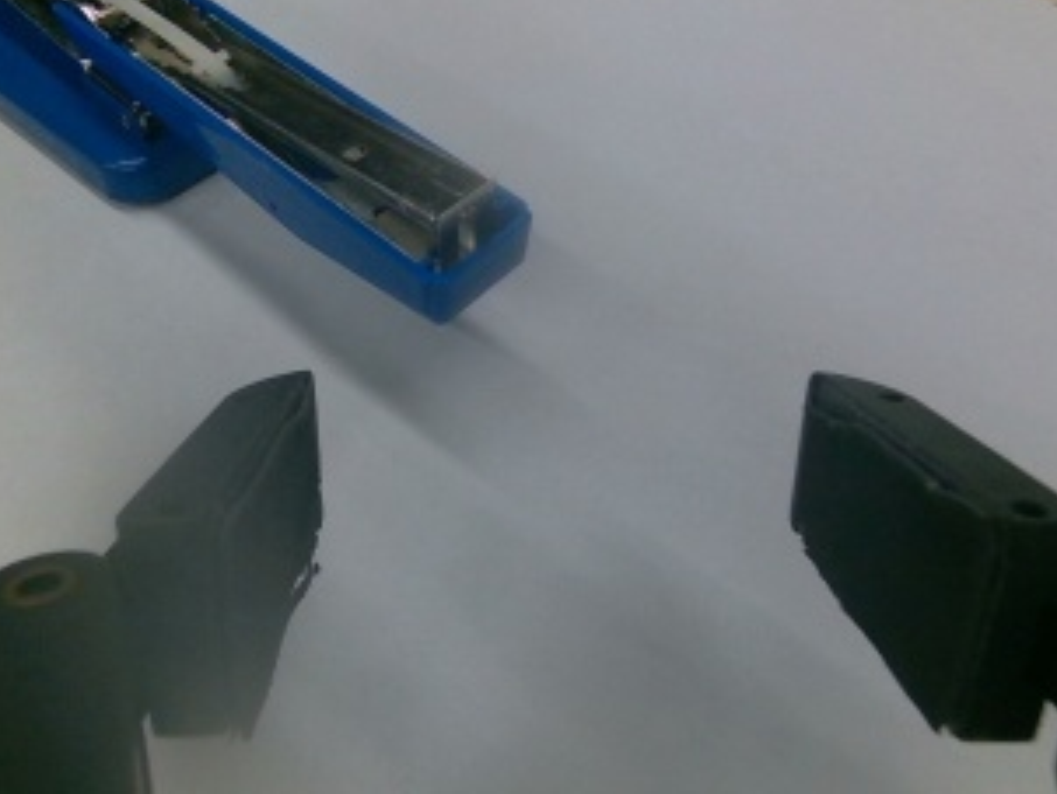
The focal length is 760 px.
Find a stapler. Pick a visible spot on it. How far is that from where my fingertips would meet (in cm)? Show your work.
Where the fingertips would meet: at (549, 417), depth ≈ 11.2 cm
Stapler: at (127, 71), depth ≈ 15.4 cm
Forward = object depth - fingertip depth = 15.4 - 11.2 = 4.2 cm
Right of the fingertips ≈ -8.2 cm
Down from the fingertips ≈ -6.8 cm
Straight-line distance = √(forward² + right² + down²) = √(4.2² + (-8.2)² + (-6.8)²) = 11.5 cm
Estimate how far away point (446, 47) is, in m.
0.210
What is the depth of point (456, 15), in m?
0.219
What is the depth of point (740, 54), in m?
0.218
